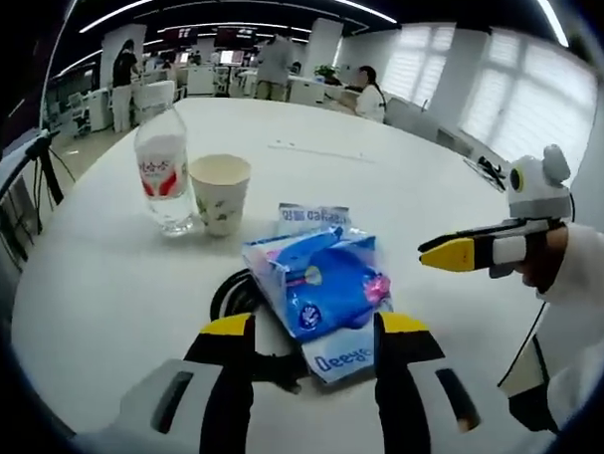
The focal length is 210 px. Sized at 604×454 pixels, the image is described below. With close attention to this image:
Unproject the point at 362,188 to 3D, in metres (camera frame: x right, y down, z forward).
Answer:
(0.122, -0.077, 0.409)

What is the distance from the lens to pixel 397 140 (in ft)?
2.668

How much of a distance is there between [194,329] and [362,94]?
2473mm

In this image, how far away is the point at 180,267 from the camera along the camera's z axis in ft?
0.675

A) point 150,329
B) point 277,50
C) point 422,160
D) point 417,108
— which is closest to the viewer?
point 150,329

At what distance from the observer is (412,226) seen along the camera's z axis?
349mm

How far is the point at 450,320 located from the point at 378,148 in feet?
1.911

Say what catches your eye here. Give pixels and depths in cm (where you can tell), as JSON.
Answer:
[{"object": "blue packet", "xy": [320, 284], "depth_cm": 18.3}, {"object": "cable", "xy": [233, 294]}, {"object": "broad white desk", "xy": [407, 194], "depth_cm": 43.7}]

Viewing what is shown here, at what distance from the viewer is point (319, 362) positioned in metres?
0.131

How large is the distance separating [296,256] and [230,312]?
80mm

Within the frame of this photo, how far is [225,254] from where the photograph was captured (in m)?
0.234

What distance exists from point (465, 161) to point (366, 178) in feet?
3.900

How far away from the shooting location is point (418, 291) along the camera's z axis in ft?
0.798

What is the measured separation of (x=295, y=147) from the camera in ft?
1.604

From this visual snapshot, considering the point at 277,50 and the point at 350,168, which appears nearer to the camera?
the point at 350,168

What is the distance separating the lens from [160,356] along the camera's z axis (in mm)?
132

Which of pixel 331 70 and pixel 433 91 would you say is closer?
pixel 433 91

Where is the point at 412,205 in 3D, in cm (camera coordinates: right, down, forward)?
(23.6, -4.5, 40.5)
